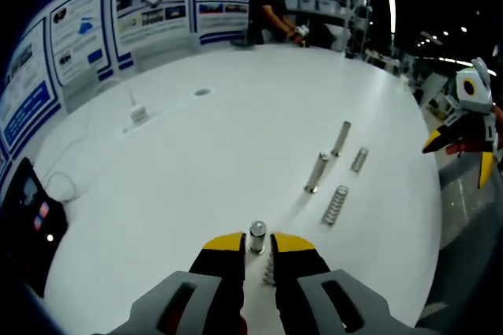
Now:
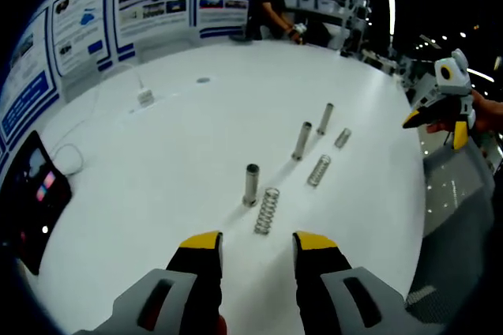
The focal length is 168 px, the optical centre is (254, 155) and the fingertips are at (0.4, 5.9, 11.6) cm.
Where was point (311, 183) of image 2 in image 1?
[328, 222]
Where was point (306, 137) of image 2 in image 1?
[323, 169]
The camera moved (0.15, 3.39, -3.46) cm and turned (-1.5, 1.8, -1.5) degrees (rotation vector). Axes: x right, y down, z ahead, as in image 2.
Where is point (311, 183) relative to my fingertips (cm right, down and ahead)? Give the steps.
In image 1: (328, 222)
Lens distortion: too large to triangulate
Depth by eye ~ 20.2 cm
Right of the camera ~ 7.2 cm
Down from the camera ~ 3.6 cm
Offset = (right, down, depth) - fingertips = (7.2, 3.6, 20.2) - (0.4, 5.9, 11.6) = (6.8, -2.3, 8.6) cm
Between the fingers? no
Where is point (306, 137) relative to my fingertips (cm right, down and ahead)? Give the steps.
In image 1: (323, 169)
Lens distortion: small
Without the rotation = (323, 169) rotated by (1.5, -1.8, 1.5) degrees = (316, 166)
Parallax in y = 166 - 137 = 29 px
Pixels from centre = 166 - 155 = 11 px
Depth = (focal length * move down - pixels from centre * move ahead) / parallax = (168 * 3.39 - 11 * (-3.46)) / 29 = (569.52 - (-38.06)) / 29 = 607.58 / 29 = 21.0 cm
Right of the camera ~ 6.8 cm
Down from the camera ~ -2.3 cm
Offset = (right, down, depth) - fingertips = (6.8, -2.3, 21.0) - (0.4, 5.9, 11.6) = (6.4, -8.2, 9.4) cm
Between the fingers? no
